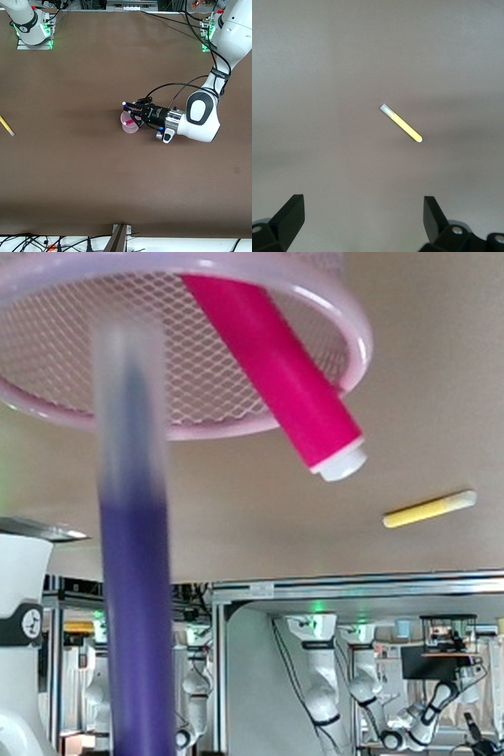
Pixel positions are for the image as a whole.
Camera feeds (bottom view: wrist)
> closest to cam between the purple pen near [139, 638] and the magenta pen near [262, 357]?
the purple pen
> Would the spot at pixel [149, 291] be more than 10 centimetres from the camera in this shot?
yes
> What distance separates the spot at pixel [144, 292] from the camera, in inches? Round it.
7 inches
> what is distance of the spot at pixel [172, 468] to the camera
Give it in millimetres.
561 millimetres
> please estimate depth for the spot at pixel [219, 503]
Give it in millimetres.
706 millimetres
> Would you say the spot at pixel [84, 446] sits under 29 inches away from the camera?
yes
